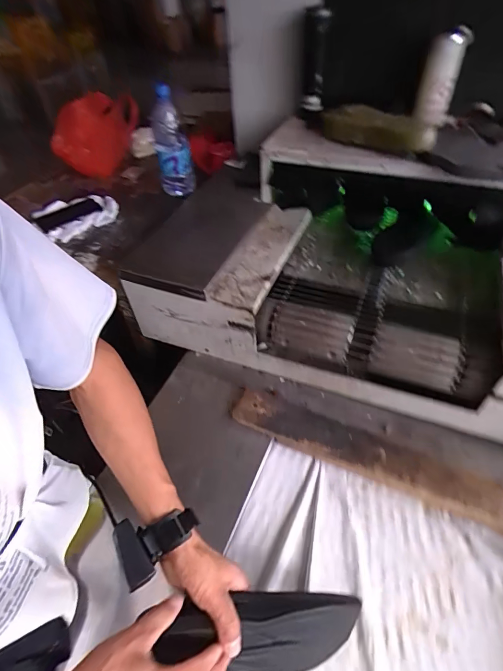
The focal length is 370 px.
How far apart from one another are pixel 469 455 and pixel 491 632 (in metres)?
0.260

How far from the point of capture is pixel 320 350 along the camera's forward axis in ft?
2.281

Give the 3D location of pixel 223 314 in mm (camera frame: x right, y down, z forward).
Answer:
(-53, -40, 694)

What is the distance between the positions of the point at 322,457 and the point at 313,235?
1.684 feet

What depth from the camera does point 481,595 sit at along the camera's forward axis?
546 mm

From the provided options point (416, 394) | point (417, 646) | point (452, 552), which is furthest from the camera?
point (416, 394)

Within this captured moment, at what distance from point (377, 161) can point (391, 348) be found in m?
0.363

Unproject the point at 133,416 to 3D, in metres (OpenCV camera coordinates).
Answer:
(-0.136, 0.094, 0.428)

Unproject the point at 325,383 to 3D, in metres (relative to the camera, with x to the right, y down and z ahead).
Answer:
(0.148, 0.097, 0.743)

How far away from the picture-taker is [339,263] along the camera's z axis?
82.0cm

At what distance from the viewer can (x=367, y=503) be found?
0.632 metres

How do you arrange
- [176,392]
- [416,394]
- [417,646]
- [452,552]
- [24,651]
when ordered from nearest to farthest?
1. [24,651]
2. [417,646]
3. [452,552]
4. [416,394]
5. [176,392]

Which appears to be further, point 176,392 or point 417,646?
point 176,392

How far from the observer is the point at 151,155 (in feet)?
3.584

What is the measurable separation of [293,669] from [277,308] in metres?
0.527

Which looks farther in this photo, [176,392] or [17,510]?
[176,392]

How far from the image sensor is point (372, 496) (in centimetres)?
63.8

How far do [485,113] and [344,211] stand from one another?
304mm

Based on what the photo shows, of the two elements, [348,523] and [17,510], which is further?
[348,523]

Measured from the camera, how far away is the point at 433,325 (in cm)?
70.8

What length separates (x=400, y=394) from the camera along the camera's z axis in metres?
0.687

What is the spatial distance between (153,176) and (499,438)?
1016 millimetres

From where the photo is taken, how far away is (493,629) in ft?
1.706
